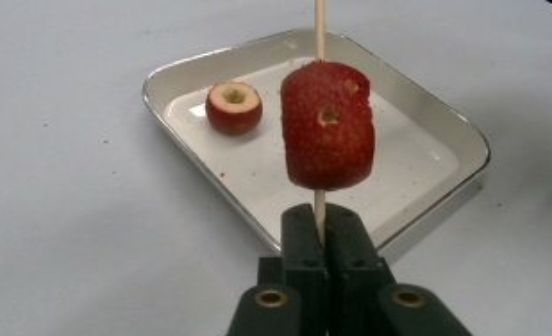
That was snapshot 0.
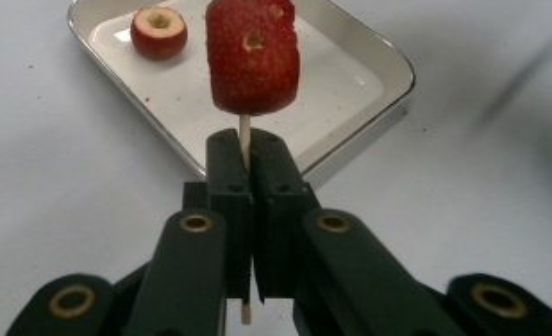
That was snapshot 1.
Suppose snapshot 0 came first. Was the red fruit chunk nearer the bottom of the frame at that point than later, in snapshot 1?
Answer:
Yes.
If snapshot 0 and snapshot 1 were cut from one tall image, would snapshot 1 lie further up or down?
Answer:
Down.
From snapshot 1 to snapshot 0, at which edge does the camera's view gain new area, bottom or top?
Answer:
Top.
